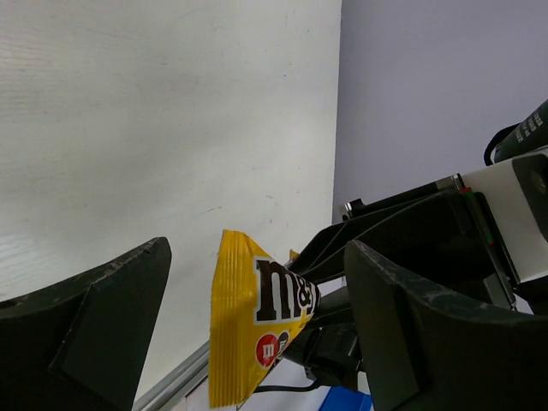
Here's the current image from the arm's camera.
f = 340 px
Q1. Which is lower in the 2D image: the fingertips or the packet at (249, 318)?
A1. the packet at (249, 318)

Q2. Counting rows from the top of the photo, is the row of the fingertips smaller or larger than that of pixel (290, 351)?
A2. smaller

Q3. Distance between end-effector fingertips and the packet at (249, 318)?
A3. 1.5 inches

